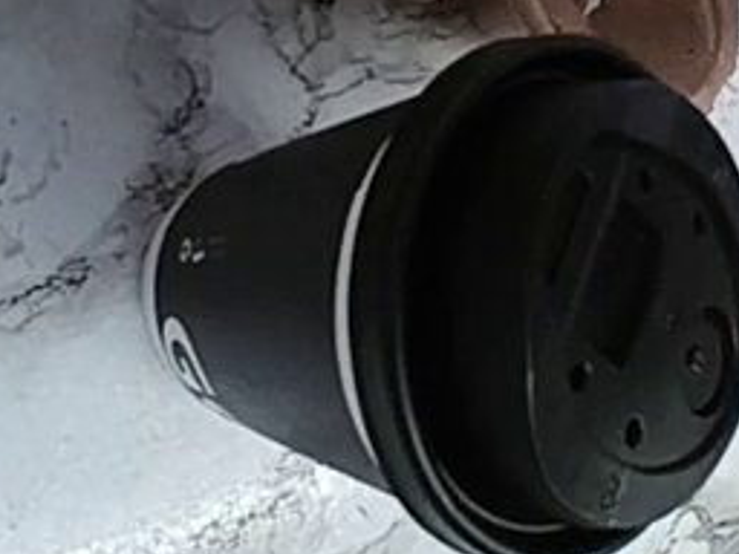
The camera sees the coffee at x=471, y=304 at a depth of 5 inches.
Between pixel x=434, y=163 and pixel x=391, y=512, the one that lies farther from the camera is pixel x=391, y=512.
In camera coordinates, pixel x=394, y=62 has a depth of 11 inches.
Between pixel x=581, y=307 and pixel x=321, y=165, the greater distance from the camera belongs to pixel x=321, y=165.
In this image, the depth of pixel x=573, y=512 is roughly 5 inches.
As the crow flies, the coffee at x=471, y=304 to pixel x=394, y=62 is 6 inches.
Pixel x=422, y=116 appears at a camera distance of 5 inches.
Straight-line distance, pixel x=434, y=163 to pixel x=573, y=512: 2 inches.
